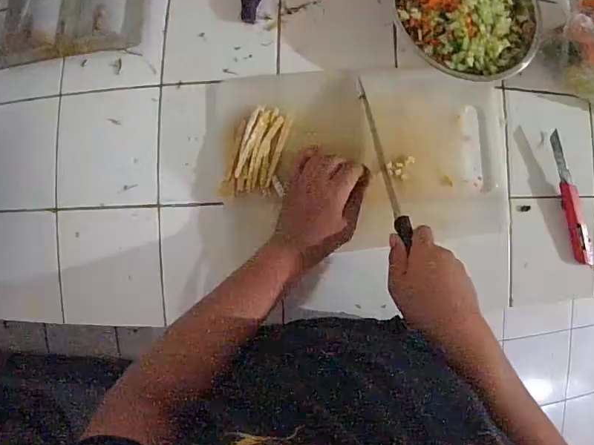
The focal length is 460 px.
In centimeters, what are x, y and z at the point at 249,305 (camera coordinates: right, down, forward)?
(-4.9, 8.4, 46.3)

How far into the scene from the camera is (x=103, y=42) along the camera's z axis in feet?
1.79

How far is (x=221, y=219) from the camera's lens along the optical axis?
1.823 ft

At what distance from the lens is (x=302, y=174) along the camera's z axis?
1.722 ft

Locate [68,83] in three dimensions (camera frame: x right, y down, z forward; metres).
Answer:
(-0.325, -0.187, 0.557)

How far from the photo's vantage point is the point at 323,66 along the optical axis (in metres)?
0.57

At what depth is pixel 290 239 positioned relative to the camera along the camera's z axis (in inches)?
19.95

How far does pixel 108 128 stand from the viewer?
56.4 cm

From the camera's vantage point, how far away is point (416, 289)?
0.45m

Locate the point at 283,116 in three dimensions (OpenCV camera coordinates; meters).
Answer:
(-0.019, -0.131, 0.558)

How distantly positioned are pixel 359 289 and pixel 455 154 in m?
0.22

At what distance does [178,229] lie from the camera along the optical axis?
1.837 feet

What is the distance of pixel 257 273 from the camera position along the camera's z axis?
48.8 cm
